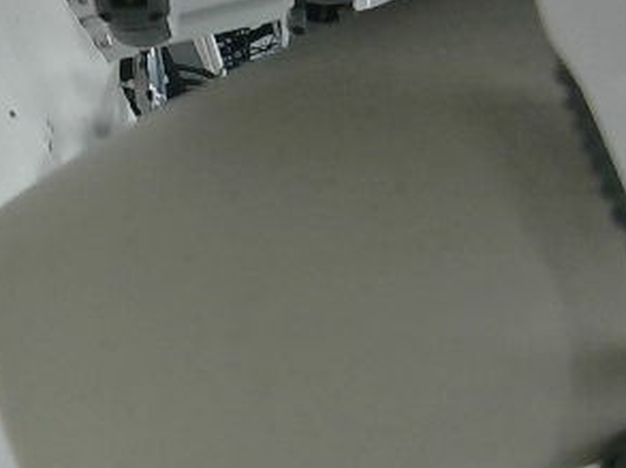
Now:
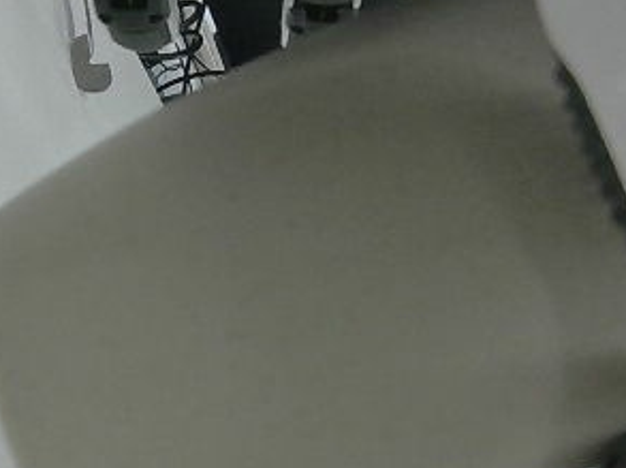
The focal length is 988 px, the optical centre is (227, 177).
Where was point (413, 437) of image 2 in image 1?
moved
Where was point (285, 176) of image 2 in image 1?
moved
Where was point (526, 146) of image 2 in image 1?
moved
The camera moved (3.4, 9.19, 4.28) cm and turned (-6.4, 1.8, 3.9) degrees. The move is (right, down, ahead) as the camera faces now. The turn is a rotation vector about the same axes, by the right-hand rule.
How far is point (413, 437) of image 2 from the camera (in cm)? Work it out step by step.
Match in image 1: it moved, so can't triangulate
Depth ≈ 11.4 cm
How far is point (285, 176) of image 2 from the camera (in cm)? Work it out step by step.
Match in image 1: it moved, so can't triangulate
Depth ≈ 11.6 cm
